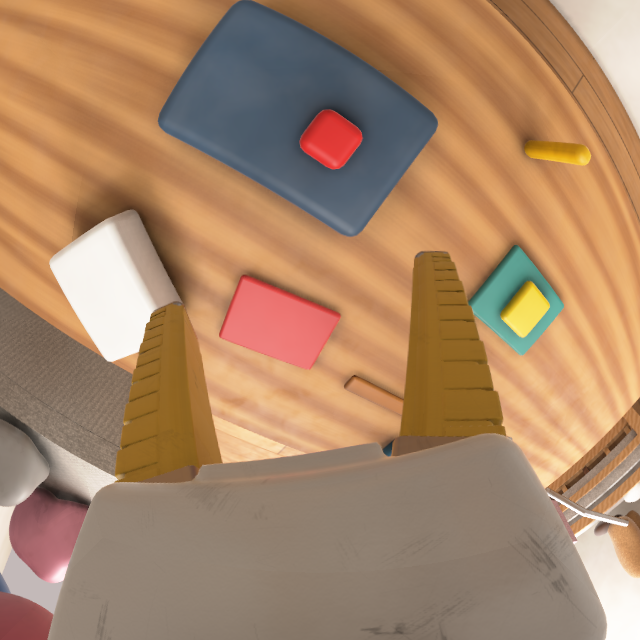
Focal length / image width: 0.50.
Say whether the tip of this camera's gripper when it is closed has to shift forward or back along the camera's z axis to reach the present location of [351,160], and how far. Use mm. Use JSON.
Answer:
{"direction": "forward", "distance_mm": 34}

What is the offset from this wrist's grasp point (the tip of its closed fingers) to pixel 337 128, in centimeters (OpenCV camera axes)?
(2.1, -10.8, 0.7)

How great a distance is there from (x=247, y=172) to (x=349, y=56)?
0.11m

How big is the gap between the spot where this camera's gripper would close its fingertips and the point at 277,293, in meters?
0.13

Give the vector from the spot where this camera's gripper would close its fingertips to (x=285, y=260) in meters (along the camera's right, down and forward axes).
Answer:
(-0.021, -0.043, 0.123)

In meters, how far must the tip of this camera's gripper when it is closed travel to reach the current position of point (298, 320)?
0.14

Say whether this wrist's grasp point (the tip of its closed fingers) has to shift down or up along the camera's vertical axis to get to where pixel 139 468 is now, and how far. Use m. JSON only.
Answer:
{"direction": "down", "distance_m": 0.048}

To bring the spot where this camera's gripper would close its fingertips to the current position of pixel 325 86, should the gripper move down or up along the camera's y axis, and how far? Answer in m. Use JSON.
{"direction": "up", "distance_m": 0.144}

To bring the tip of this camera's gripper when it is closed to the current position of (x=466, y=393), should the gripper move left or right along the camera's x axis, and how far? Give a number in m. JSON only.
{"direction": "right", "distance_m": 0.045}

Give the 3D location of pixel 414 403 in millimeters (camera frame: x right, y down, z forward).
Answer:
(23, 20, 73)

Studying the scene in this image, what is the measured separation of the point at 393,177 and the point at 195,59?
0.17 m

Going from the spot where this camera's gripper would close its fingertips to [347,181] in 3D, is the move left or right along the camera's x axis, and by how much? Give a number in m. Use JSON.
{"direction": "right", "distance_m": 0.030}

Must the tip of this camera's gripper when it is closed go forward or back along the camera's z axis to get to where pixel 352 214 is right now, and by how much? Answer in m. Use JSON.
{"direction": "forward", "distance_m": 0.053}

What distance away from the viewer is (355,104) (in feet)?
0.60

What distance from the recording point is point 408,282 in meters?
0.31

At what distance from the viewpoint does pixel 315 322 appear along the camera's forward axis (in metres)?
0.31

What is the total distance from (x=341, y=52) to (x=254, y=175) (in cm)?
10.8

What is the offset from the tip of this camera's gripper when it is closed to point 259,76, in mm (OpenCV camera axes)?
(-30, -151, 1)

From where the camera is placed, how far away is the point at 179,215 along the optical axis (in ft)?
0.86

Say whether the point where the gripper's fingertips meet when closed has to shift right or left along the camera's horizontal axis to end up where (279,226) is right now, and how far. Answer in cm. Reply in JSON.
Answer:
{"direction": "left", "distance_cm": 2.5}
